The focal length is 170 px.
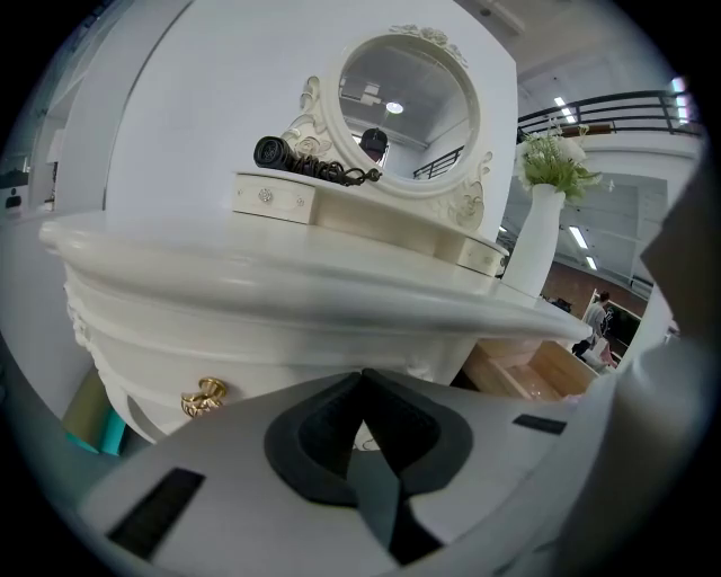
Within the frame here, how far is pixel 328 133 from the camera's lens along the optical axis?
1.114 feet

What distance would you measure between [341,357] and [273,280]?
0.059 metres

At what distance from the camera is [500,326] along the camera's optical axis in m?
0.101

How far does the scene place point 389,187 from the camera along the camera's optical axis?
0.410 metres

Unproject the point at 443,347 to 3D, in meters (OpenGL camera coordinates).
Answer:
(0.062, -0.046, -0.114)

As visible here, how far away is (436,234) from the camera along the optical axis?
18.52 inches

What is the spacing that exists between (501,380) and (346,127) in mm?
558

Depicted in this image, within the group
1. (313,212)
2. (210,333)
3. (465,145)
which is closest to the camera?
(210,333)

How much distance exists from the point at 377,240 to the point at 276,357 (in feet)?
1.314

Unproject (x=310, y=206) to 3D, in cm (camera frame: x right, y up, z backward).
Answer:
(-9.5, 15.5, -30.8)

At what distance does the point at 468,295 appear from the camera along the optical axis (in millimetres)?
90

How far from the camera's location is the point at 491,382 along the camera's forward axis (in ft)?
0.394

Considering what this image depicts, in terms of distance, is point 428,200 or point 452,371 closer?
point 452,371

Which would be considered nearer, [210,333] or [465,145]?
[210,333]

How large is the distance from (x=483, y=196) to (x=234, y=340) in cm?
69.3

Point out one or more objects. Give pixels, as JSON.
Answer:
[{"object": "gold knob", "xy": [205, 397]}]

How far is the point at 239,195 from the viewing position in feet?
0.879

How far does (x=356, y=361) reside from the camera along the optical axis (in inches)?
3.80
